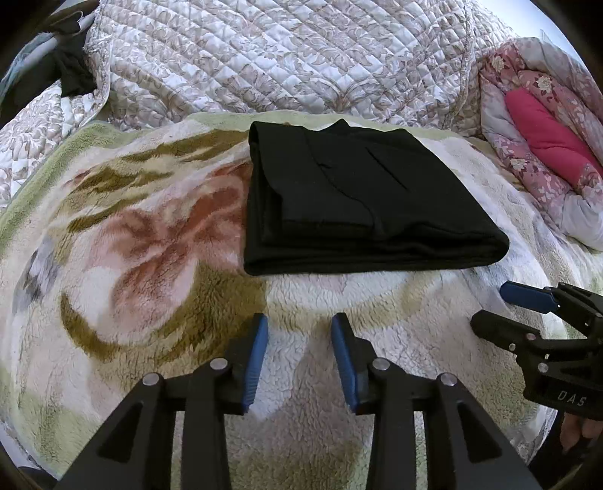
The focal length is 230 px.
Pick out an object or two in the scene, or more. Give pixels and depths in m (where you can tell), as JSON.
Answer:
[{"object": "pink flowered quilt roll", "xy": [543, 143]}, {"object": "fleecy floral blanket", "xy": [143, 241], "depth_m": 0.161}, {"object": "quilted cover", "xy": [286, 57]}]

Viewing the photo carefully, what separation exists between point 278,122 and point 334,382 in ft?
1.060

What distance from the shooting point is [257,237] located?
0.434 ft

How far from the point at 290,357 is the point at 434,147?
1.231 feet

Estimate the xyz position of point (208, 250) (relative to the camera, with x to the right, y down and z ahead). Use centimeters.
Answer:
(-5.9, -0.5, 14.3)

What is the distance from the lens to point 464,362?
0.335ft

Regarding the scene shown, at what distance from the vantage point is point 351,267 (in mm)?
135

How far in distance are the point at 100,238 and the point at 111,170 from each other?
0.292ft

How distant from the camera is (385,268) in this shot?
0.138m

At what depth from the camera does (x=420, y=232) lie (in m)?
0.126

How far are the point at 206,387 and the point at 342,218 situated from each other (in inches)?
3.83

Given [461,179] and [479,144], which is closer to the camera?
[461,179]

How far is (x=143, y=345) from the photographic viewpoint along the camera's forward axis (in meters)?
0.103

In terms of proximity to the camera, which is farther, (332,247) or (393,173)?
(393,173)

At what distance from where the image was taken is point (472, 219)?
0.445 feet

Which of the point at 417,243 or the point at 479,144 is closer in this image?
the point at 417,243

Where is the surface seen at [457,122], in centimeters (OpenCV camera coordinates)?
(37.7, -32.2, 38.0)

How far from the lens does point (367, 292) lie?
0.131m
